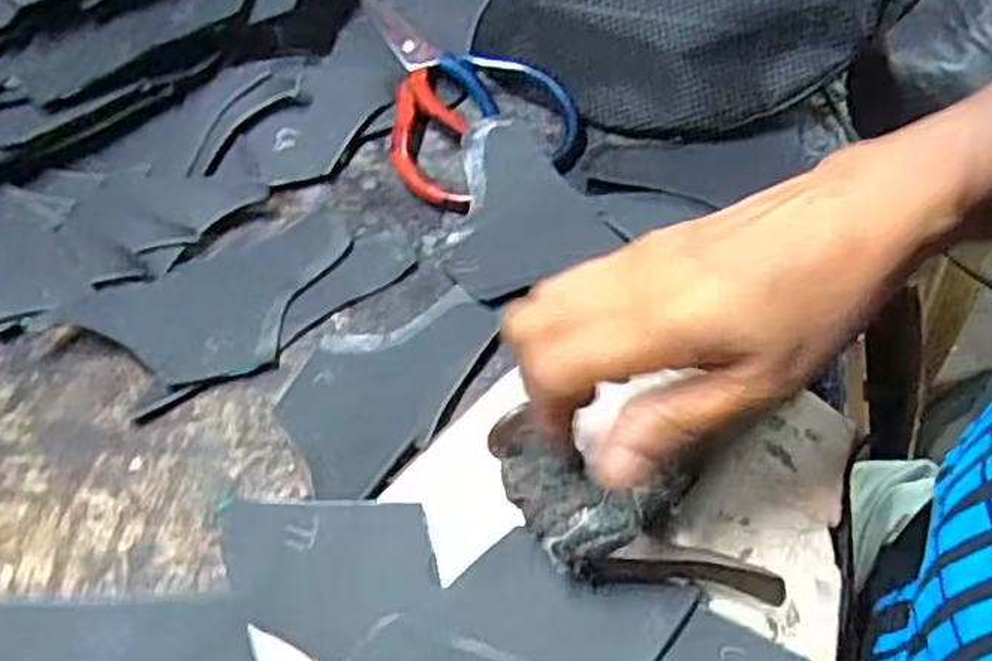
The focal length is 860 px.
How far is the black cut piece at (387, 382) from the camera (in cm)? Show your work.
Endpoints: (312, 491), (497, 314)
Physical size: about 11.9 cm
Apparent size = sqrt((497 - 312)^2 + (491 - 314)^2) = 256 px
Depth = focal length * physical size / apparent size = 860 * 11.9 / 256 = 40.0 cm
